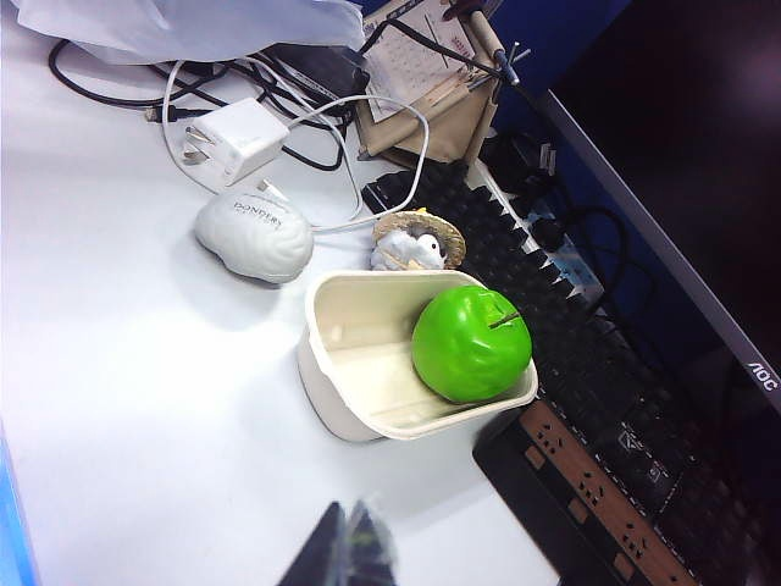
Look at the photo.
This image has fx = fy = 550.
Could you tell me the width of the green apple (cm)? Digits only.
8.0

Please report the distance between the lens and the cream bowl. [cm] Digits only.
37.6

